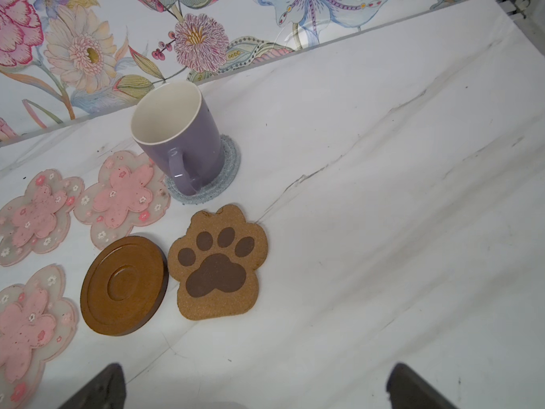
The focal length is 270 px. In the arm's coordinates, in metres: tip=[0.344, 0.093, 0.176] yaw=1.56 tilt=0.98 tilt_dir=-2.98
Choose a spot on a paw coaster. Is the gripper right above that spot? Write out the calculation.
Paw coaster: at (217, 256)
Going straight down, the gripper lands at: (299, 379)
Gap right in the picture ~ -0.079 m
Gap up in the picture ~ 0.113 m
Picture right, in the arm's axes = (cos(yaw), sin(yaw)) = (cos(1.56), sin(1.56)) = (0.011, 1.000)
Picture up, in the arm's axes = (-sin(yaw), cos(yaw)) = (-1.000, 0.011)
Move = gap right * picture right + gap up * picture up = -0.079 * (0.011, 1.000) + 0.113 * (-1.000, 0.011) = (-0.114, -0.078) m
Target = tip + move = (0.344, 0.093) + (-0.114, -0.078) = (0.230, 0.015) m
Length of the move = sqrt((-0.114)**2 + (-0.078)**2) = 0.138 m
Lined up (within 0.02 m)? 0.138 >= 0.02, so no
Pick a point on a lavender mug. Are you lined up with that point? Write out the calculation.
Lavender mug: at (177, 112)
Going straight down, the gripper lands at: (299, 379)
Gap right in the picture ~ -0.113 m
Gap up in the picture ~ 0.265 m
Picture right, in the arm's axes = (cos(yaw), sin(yaw)) = (cos(1.56), sin(1.56)) = (0.011, 1.000)
Picture up, in the arm's axes = (-sin(yaw), cos(yaw)) = (-1.000, 0.011)
Move = gap right * picture right + gap up * picture up = -0.113 * (0.011, 1.000) + 0.265 * (-1.000, 0.011) = (-0.266, -0.110) m
Target = tip + move = (0.344, 0.093) + (-0.266, -0.110) = (0.078, -0.017) m
Length of the move = sqrt((-0.266)**2 + (-0.110)**2) = 0.288 m
Lined up (within 0.02 m)? 0.288 >= 0.02, so no
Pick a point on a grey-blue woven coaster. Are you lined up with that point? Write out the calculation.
Grey-blue woven coaster: at (211, 190)
Going straight down, the gripper lands at: (299, 379)
Gap right in the picture ~ -0.091 m
Gap up in the picture ~ 0.198 m
Picture right, in the arm's axes = (cos(yaw), sin(yaw)) = (cos(1.56), sin(1.56)) = (0.011, 1.000)
Picture up, in the arm's axes = (-sin(yaw), cos(yaw)) = (-1.000, 0.011)
Move = gap right * picture right + gap up * picture up = -0.091 * (0.011, 1.000) + 0.198 * (-1.000, 0.011) = (-0.199, -0.089) m
Target = tip + move = (0.344, 0.093) + (-0.199, -0.089) = (0.145, 0.004) m
Length of the move = sqrt((-0.199)**2 + (-0.089)**2) = 0.218 m
Lined up (within 0.02 m)? 0.218 >= 0.02, so no
